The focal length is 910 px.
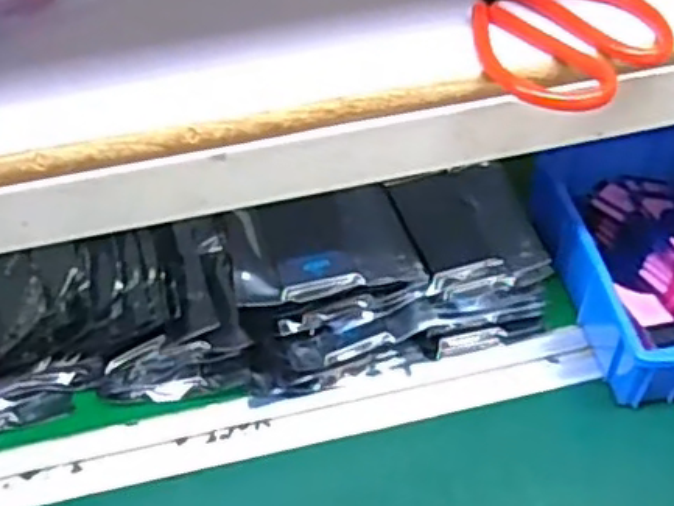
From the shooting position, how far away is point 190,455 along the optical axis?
552 millimetres

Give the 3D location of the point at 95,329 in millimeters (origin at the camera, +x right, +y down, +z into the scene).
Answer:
(-148, 47, 552)

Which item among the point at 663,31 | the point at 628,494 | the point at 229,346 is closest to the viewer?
the point at 663,31

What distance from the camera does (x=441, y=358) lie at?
58.6cm

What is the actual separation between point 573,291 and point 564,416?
8.4cm

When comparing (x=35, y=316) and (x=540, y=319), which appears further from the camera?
(x=540, y=319)

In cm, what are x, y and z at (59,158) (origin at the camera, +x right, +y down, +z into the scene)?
(-12.0, -4.1, 39.1)

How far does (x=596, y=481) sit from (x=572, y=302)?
0.126 metres

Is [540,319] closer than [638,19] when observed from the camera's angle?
No

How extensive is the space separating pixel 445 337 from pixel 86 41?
0.283 m

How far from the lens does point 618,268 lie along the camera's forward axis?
611mm

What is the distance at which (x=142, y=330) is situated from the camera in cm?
56.2

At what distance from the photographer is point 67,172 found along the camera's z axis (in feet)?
1.300

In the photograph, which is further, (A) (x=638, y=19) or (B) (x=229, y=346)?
(B) (x=229, y=346)

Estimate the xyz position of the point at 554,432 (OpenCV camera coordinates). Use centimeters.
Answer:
(13.5, 11.1, 56.0)

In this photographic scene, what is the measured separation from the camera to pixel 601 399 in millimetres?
568

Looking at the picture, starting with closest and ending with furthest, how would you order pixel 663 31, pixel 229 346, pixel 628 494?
1. pixel 663 31
2. pixel 628 494
3. pixel 229 346

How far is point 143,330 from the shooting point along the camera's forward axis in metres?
0.562

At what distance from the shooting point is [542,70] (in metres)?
0.422

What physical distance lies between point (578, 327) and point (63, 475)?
0.342 metres

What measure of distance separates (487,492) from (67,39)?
1.127 ft

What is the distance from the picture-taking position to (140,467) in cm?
54.8

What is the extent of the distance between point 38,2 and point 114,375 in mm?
234
